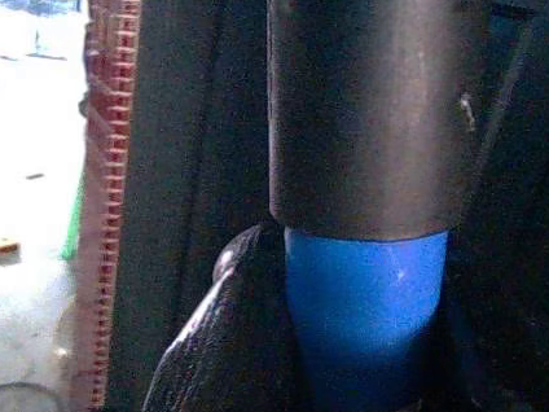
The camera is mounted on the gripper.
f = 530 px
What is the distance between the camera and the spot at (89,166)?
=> 738mm
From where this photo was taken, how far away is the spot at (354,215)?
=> 58mm
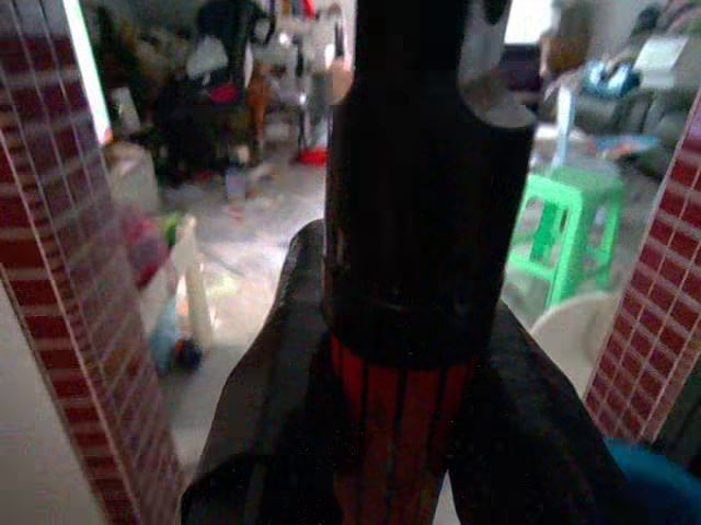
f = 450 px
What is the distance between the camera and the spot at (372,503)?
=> 73mm
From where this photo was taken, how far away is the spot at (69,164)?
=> 520mm
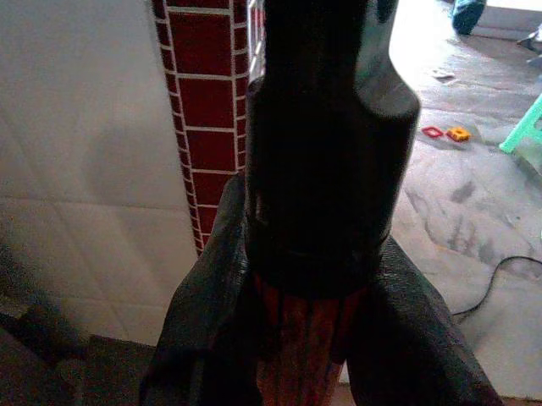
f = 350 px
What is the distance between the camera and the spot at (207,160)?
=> 345mm
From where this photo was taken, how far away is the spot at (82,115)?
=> 340mm
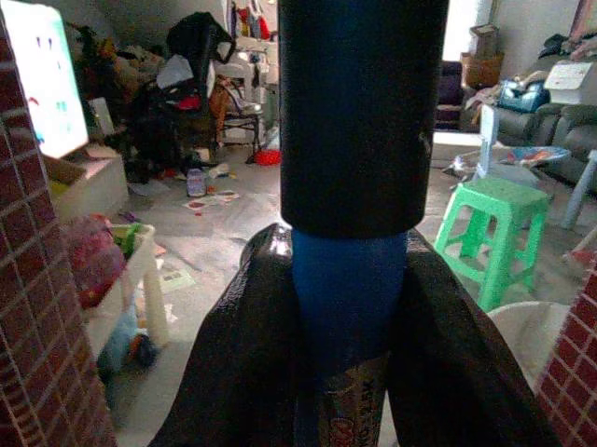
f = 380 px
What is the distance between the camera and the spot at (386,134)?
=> 56mm
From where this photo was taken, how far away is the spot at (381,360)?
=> 73mm
